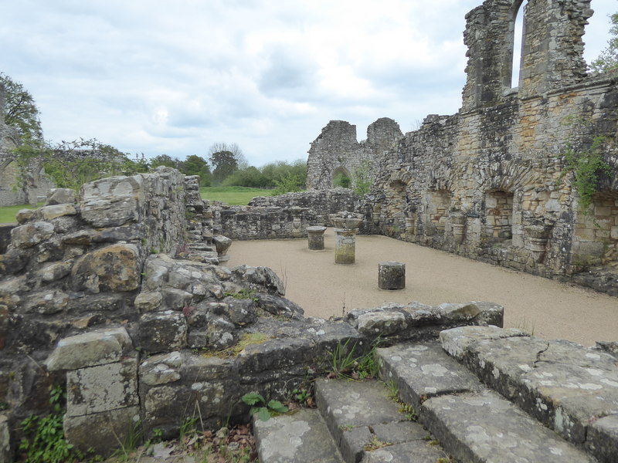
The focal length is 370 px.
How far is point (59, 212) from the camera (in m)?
2.83
